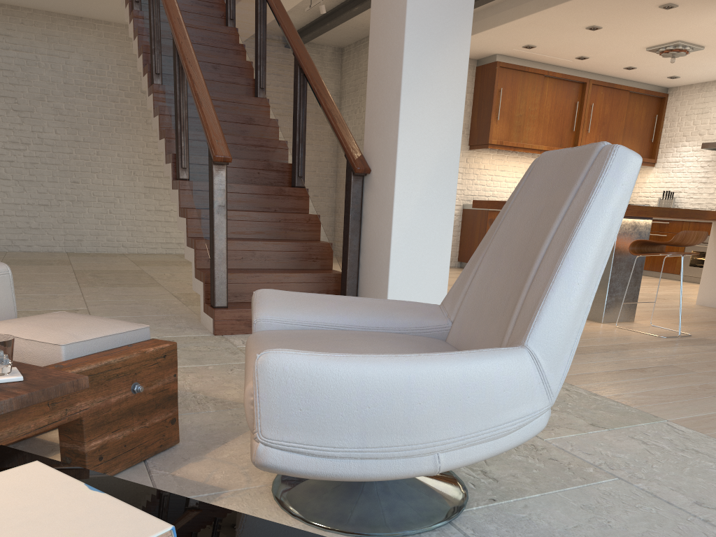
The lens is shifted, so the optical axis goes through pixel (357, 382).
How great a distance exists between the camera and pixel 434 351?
176 centimetres

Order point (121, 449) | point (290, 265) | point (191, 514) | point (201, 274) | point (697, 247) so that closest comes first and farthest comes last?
point (191, 514) → point (121, 449) → point (201, 274) → point (290, 265) → point (697, 247)

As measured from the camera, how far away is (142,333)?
1.97 m

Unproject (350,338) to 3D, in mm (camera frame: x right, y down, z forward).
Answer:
(-22, -133, 1839)

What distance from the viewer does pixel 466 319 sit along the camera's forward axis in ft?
6.16

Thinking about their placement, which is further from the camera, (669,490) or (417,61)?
(417,61)

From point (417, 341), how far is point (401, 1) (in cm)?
252

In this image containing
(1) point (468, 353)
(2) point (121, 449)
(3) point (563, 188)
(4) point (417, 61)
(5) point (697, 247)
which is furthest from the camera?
(5) point (697, 247)

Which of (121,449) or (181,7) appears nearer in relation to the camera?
(121,449)

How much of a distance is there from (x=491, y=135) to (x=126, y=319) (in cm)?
610

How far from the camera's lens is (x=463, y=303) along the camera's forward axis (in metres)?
1.91

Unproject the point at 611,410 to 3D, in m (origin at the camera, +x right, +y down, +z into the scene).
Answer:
(1.12, 0.13, 2.70)

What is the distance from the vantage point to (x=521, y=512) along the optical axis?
5.70 ft

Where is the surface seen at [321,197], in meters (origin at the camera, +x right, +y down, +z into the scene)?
(-0.26, -1.35, 4.44)

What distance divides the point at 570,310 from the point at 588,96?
28.8 ft

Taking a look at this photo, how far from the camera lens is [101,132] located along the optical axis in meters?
7.96

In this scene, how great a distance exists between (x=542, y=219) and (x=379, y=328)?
62cm

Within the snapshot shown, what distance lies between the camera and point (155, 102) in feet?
16.5

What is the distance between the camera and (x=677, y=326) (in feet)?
16.4

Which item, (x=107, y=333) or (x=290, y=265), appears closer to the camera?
(x=107, y=333)

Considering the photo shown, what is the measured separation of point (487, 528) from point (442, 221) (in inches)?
103

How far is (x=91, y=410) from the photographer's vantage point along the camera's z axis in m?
1.69

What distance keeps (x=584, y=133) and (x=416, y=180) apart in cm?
649
